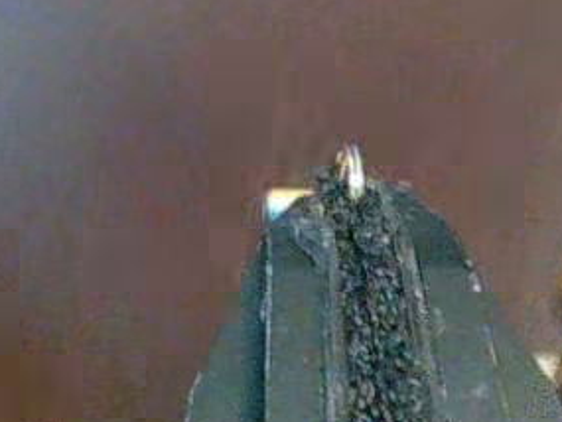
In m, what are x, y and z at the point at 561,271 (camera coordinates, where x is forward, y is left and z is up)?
(0.141, -0.049, -0.010)

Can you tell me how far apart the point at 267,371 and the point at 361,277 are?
15 millimetres

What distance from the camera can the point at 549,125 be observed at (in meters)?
0.161

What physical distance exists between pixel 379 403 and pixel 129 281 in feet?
0.352

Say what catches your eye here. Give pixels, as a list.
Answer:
- metal ring (348, 178)

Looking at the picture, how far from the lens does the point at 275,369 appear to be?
0.074 m

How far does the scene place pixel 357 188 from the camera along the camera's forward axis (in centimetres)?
9.6

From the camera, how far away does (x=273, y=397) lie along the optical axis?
0.236ft

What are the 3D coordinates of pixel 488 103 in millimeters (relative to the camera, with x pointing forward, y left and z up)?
(169, -44, 23)

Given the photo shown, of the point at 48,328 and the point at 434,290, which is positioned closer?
the point at 434,290

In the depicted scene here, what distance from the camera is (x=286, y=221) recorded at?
0.090 m

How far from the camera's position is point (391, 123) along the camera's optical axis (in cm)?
17.5

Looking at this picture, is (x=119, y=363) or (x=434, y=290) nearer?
(x=434, y=290)

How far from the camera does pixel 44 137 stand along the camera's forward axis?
0.208 m

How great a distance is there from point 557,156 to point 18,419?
117 millimetres

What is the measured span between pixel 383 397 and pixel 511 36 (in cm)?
12.6

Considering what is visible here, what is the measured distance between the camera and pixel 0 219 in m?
0.195
